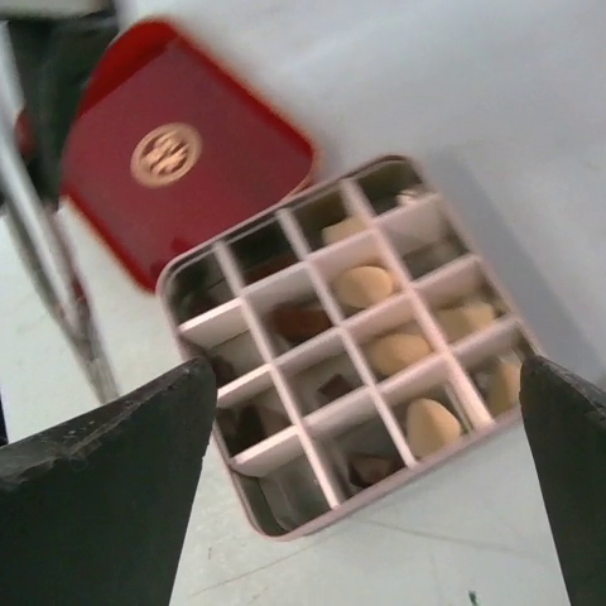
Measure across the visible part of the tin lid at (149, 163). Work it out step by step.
Physical span ≈ 16.6 cm
Opposite edges: (86, 216), (244, 84)
Span in pixels = √((244 − 86)² + (216 − 84)²) = 206 px
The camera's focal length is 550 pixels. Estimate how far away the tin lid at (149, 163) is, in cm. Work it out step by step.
Depth = focal length × physical span / span in pixels = 550 × 16.6 / 206 = 44.3 cm
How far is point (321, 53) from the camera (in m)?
0.46
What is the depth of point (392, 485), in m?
0.28
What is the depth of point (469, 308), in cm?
34.1
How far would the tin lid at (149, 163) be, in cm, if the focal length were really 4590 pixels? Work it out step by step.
Depth = focal length × physical span / span in pixels = 4590 × 16.6 / 206 = 369.9 cm
